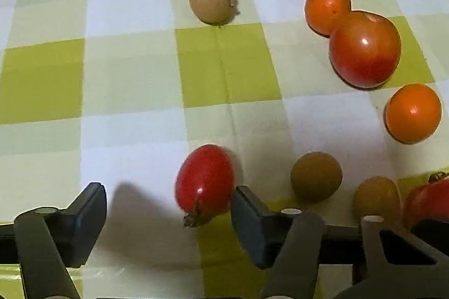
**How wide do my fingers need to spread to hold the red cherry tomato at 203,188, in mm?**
~26 mm.

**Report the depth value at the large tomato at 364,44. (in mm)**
~181 mm.

